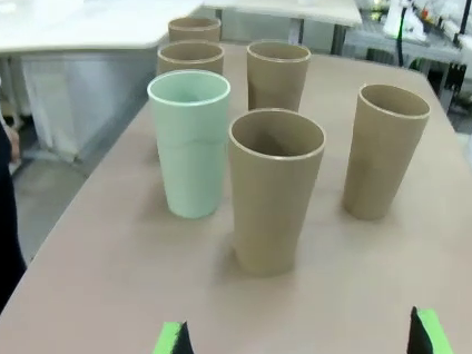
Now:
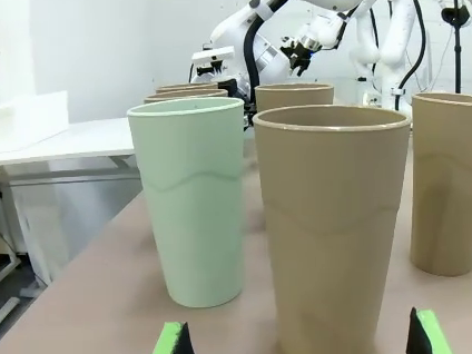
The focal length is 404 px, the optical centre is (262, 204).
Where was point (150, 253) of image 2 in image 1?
[155, 165]
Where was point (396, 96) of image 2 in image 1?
[403, 8]
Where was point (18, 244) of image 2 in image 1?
[23, 107]
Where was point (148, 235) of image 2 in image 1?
[154, 149]
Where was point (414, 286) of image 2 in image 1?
[337, 223]
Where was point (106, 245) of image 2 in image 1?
[122, 155]
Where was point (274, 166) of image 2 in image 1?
[236, 165]
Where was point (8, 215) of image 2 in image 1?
[15, 80]
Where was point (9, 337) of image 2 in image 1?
[56, 233]
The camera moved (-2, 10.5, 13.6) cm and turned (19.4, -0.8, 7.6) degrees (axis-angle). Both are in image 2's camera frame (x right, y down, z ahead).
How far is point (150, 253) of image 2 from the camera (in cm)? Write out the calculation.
Match in image 1: (155, 165)
Lens distortion: small
Corrected for the turn = (155, 165) rotated by (-19.4, 0.8, -7.6) degrees = (163, 318)
Disparity in y = 318 - 253 = 65 px
Pixels from centre = 318 - 204 = 114 px
Depth = (focal length × move down - pixels from centre × move ahead) / disparity = (404 × 10.5 - 114 × 13.6) / 65 = (4242 - 1550.4) / 65 = 2691.6 / 65 = 41.4 cm
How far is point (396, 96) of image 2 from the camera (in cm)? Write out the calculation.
Match in image 1: (403, 8)
Lens distortion: too large to triangulate
Depth ≈ 185.9 cm
